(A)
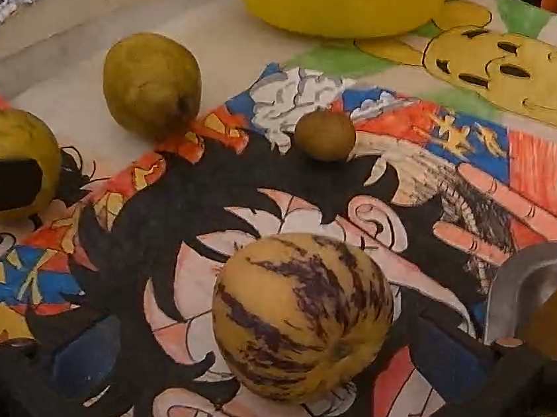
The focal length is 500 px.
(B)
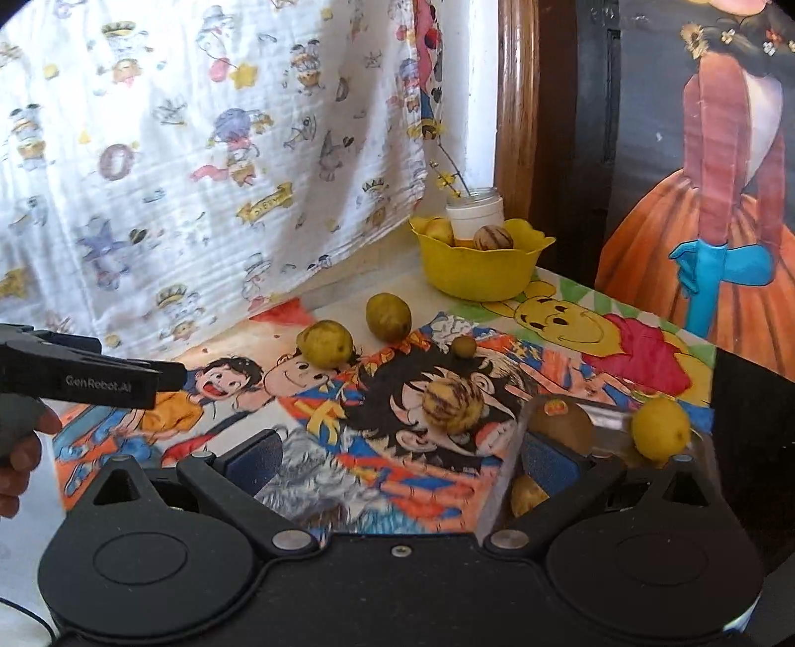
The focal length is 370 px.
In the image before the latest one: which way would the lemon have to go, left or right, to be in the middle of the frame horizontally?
right
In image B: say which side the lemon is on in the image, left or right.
right
